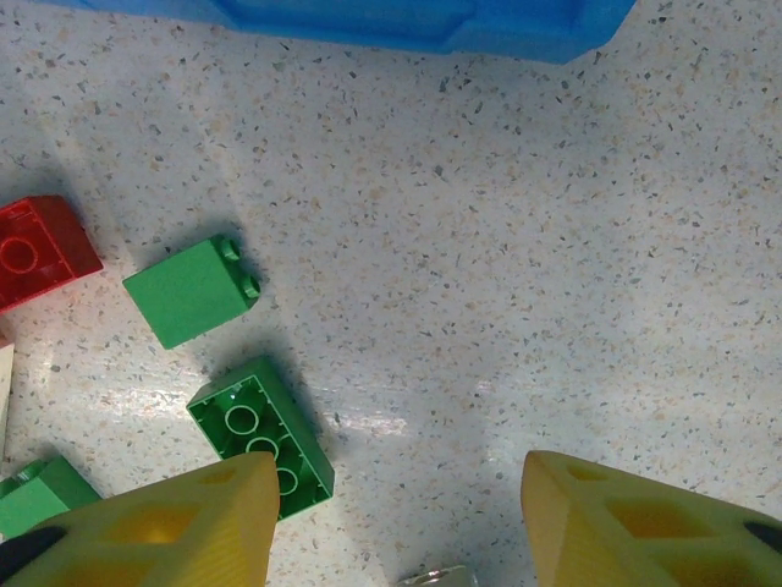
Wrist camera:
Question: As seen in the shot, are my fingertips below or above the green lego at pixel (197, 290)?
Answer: below

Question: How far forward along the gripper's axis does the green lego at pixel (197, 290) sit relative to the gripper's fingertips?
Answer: 0.096m

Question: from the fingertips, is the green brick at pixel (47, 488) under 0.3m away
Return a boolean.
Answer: true

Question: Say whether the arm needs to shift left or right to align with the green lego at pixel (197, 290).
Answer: left

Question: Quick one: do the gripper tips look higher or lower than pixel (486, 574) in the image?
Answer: higher

